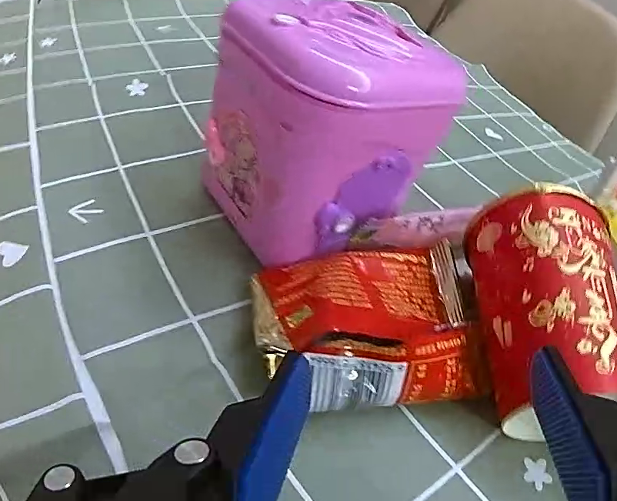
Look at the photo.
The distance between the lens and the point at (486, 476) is six inches.
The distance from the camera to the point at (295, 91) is five inches.
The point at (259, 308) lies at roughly six inches from the camera.
